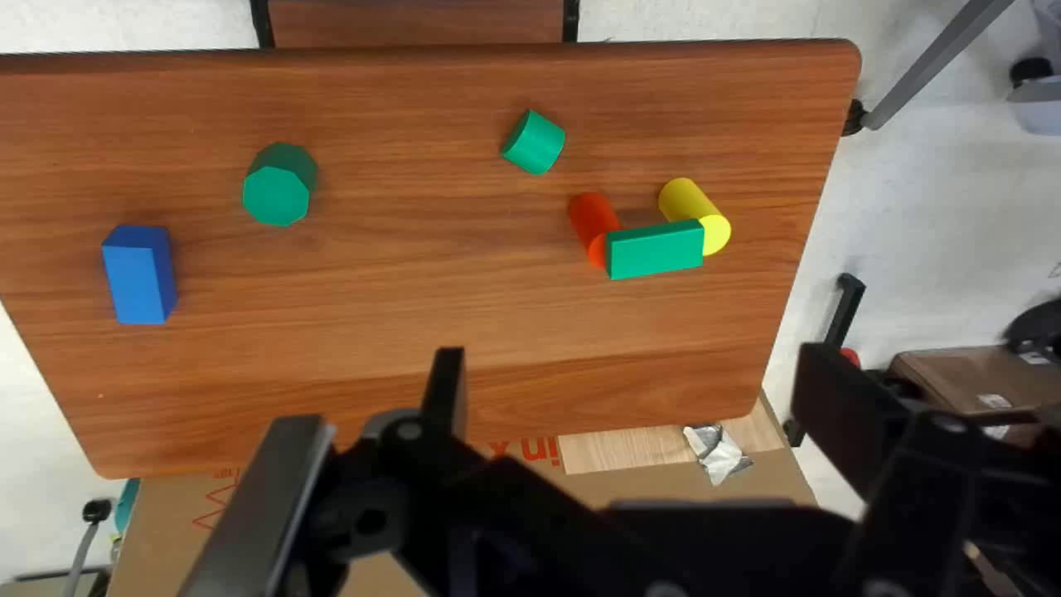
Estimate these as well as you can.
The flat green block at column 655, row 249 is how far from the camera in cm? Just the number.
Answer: 39
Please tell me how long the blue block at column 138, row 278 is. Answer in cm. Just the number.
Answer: 7
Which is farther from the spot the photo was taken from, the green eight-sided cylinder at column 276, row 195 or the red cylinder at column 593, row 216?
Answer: red cylinder
